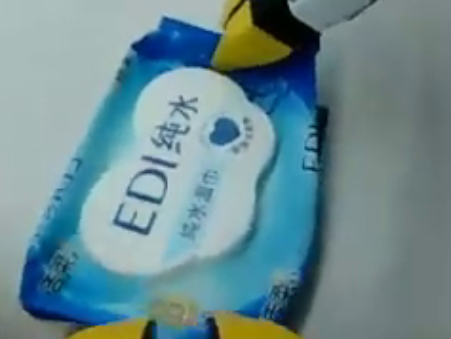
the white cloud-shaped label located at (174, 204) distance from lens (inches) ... 6.7
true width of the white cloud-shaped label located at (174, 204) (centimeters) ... 6.6
